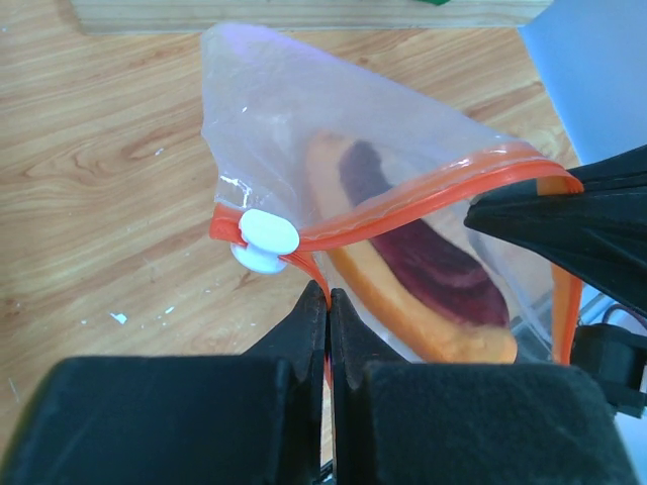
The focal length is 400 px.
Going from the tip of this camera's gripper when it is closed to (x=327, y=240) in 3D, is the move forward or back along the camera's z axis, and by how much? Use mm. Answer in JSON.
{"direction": "back", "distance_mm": 37}

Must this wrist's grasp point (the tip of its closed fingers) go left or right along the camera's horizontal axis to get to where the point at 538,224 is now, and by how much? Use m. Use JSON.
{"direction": "right", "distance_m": 0.069}

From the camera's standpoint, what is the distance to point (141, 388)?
3.3 centimetres

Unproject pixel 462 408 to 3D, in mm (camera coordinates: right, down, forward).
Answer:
(11, 13, 32)

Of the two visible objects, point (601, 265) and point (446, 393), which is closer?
point (446, 393)

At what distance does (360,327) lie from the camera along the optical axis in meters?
0.10

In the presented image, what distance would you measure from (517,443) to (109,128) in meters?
0.42

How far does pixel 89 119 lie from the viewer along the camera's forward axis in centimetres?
36.1

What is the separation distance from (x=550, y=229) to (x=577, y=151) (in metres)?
0.56

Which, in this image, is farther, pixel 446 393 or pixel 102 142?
pixel 102 142

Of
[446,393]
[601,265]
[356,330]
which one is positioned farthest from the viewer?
[601,265]

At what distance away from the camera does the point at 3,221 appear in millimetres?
329

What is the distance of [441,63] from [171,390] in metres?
0.56

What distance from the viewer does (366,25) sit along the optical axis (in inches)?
18.40

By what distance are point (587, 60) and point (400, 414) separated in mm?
699

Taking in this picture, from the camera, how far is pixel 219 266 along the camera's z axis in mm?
385

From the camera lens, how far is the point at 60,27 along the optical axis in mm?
361

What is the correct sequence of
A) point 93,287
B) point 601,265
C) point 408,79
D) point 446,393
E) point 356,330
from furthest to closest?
point 408,79, point 93,287, point 601,265, point 356,330, point 446,393

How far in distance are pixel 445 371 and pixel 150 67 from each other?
1.439 ft

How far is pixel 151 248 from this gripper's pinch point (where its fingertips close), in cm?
27.3

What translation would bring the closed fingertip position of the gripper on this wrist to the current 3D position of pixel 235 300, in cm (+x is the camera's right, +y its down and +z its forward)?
(-9.2, 3.5, 23.7)

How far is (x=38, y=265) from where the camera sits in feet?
1.10

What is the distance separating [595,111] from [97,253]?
679mm

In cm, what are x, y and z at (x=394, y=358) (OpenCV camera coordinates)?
(1.3, 2.3, 8.2)

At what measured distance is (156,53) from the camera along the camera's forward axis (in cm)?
38.8

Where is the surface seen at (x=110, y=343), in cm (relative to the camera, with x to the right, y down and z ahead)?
(-19.3, 8.6, 34.5)

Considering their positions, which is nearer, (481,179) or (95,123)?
(481,179)
